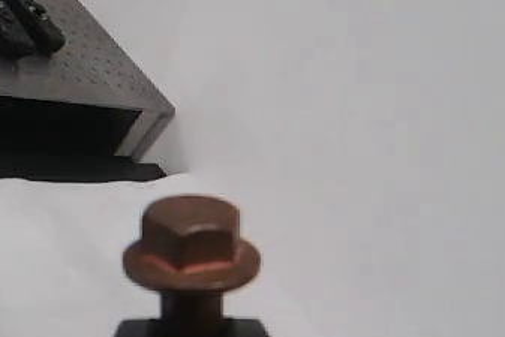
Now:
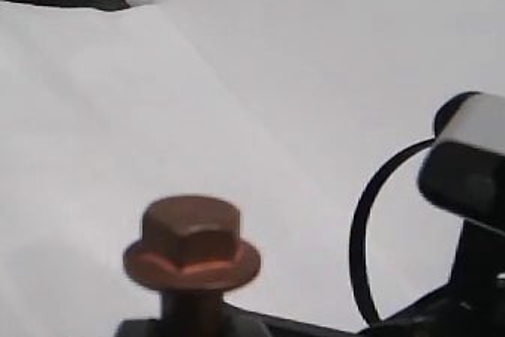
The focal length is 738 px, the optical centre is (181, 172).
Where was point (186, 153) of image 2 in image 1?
hidden
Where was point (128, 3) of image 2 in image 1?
[163, 172]
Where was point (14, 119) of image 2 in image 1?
[46, 301]
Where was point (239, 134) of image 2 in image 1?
[262, 300]
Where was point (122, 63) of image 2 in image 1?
hidden
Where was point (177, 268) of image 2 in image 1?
moved
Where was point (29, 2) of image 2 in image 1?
[69, 180]
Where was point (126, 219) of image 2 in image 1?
out of view
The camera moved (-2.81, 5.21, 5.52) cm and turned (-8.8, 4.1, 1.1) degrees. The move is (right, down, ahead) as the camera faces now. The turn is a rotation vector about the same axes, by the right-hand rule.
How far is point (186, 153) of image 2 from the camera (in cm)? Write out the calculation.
Match in image 1: hidden, so can't triangulate
Estimated depth: about 65.7 cm
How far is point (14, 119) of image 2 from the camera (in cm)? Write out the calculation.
Match in image 1: (46, 301)
Lens distortion: small
Corrected for the turn = (46, 301) rotated by (8.8, -4.1, -1.1) degrees = (-6, 190)
Shift in y = 190 - 119 = 71 px
Pixels from centre = 190 - 172 = 18 px
Depth = (focal length * move down - pixels from centre * move ahead) / shift = (738 * 5.21 - 18 * 5.52) / 71 = (3844.98 - 99.36) / 71 = 3745.62 / 71 = 52.8 cm
